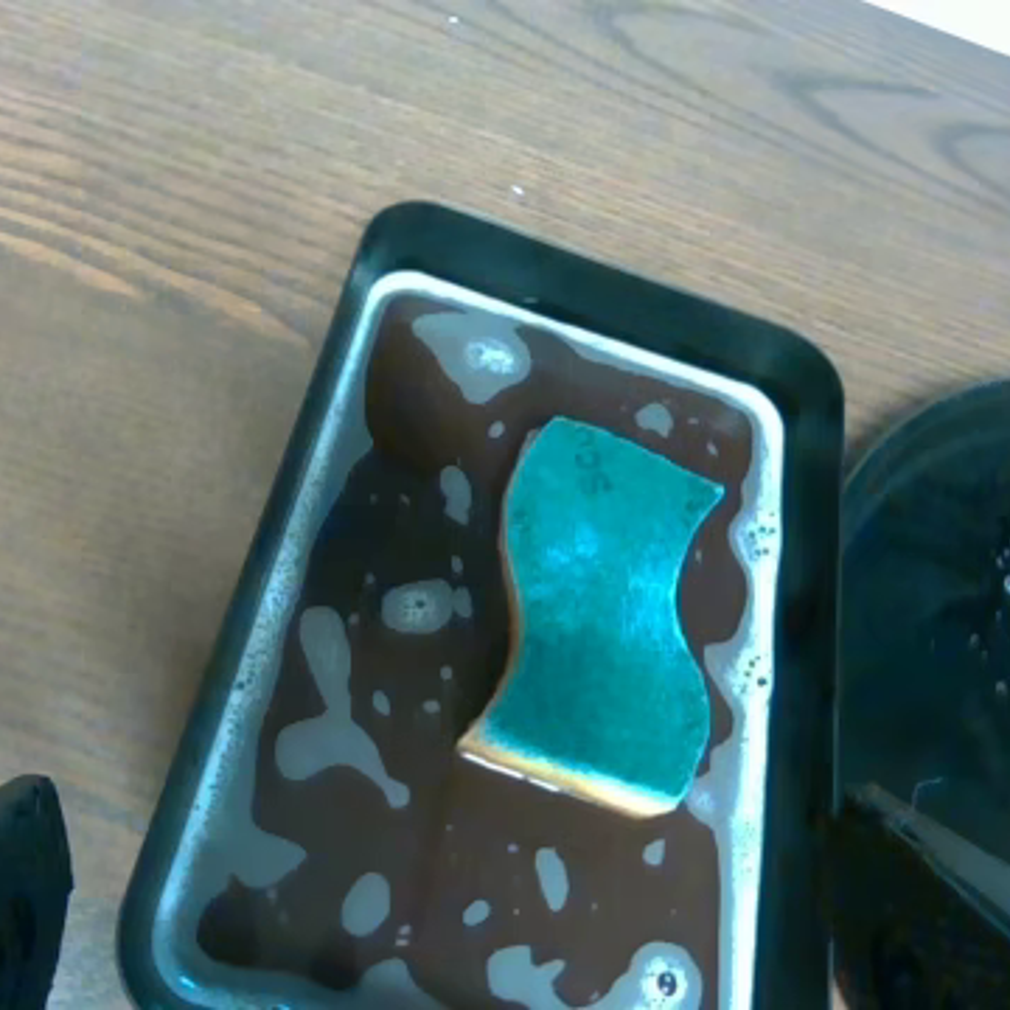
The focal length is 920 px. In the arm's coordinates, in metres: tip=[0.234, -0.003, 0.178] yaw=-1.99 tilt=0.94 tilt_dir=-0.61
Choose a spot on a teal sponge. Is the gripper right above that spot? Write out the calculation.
Teal sponge: pixel (596, 601)
Going straight down, the gripper lands at: (281, 906)
Error right in the picture ≈ 0.088 m
Error up in the picture ≈ 0.088 m
Picture right, in the arm's axes = (cos(yaw), sin(yaw)) = (cos(-1.99), sin(-1.99)) = (-0.407, -0.913)
Picture up, in the arm's axes = (-sin(yaw), cos(yaw)) = (0.913, -0.407)
Move = error right × picture right + error up × picture up = 0.088 × (-0.407, -0.913) + 0.088 × (0.913, -0.407) = (0.045, -0.116) m
New position = tip + move = (0.234, -0.003) + (0.045, -0.116) = (0.279, -0.119) m
Distance to move = √(0.045² + (-0.116)²) = 0.124 m
Lined up (within 0.02 m)? 0.124 ≥ 0.02, so no
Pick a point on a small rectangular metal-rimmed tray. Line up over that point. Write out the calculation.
Small rectangular metal-rimmed tray: pixel (385, 267)
Going straight down, the gripper lands at: (281, 906)
Error right in the picture ≈ 0.019 m
Error up in the picture ≈ 0.219 m
Picture right, in the arm's axes = (cos(yaw), sin(yaw)) = (cos(-1.99), sin(-1.99)) = (-0.407, -0.913)
Picture up, in the arm's axes = (-sin(yaw), cos(yaw)) = (0.913, -0.407)
Move = error right × picture right + error up × picture up = 0.019 × (-0.407, -0.913) + 0.219 × (0.913, -0.407) = (0.192, -0.106) m
New position = tip + move = (0.234, -0.003) + (0.192, -0.106) = (0.426, -0.109) m
Distance to move = √(0.192² + (-0.106)²) = 0.219 m
Lined up before moving (within 0.02 m)? 0.219 ≥ 0.02, so no
